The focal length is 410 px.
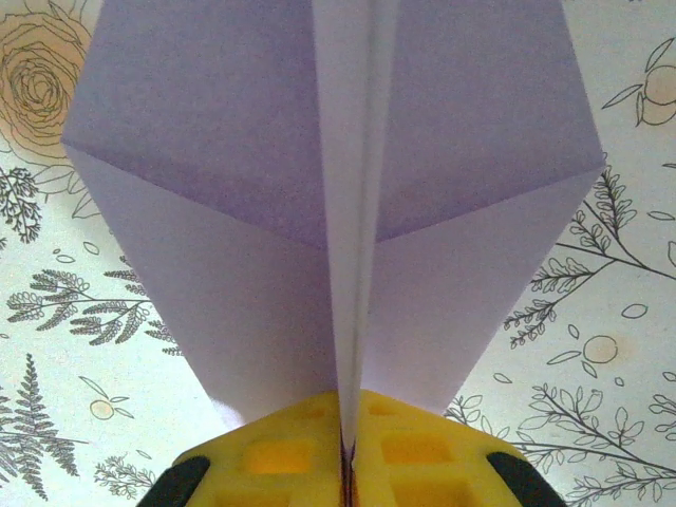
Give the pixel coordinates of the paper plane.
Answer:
(338, 211)

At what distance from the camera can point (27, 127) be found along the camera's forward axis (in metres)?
0.119

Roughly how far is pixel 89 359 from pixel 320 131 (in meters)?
0.119

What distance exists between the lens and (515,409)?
0.123 m

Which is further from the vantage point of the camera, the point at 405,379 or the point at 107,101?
the point at 405,379

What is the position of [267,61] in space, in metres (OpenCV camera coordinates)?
(-0.013, -0.033, 0.070)

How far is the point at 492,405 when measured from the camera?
12.4cm

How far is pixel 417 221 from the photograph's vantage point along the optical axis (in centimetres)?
7.2

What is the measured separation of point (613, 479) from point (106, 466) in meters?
0.171

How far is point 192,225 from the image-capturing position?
0.074 meters

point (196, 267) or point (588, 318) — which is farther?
point (588, 318)

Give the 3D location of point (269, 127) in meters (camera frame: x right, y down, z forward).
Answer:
(-0.012, -0.022, 0.071)

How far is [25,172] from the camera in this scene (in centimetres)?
12.2

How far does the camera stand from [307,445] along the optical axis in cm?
6.8

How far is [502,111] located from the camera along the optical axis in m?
0.071

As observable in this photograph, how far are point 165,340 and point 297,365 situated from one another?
0.061 metres

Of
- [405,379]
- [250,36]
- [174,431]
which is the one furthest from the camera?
[174,431]
